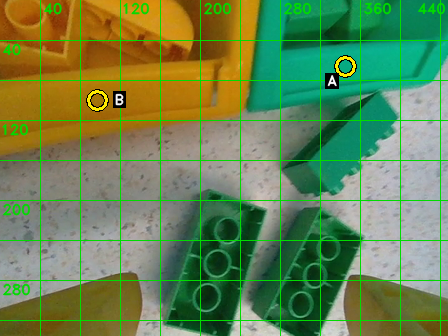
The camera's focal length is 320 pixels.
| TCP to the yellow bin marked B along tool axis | 2 inches |
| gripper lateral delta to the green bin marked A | right by 2 inches |
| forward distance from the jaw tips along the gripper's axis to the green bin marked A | 4 inches |
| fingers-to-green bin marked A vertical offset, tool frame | up by 2 inches |
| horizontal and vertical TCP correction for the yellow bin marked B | left by 2 inches and up by 2 inches |
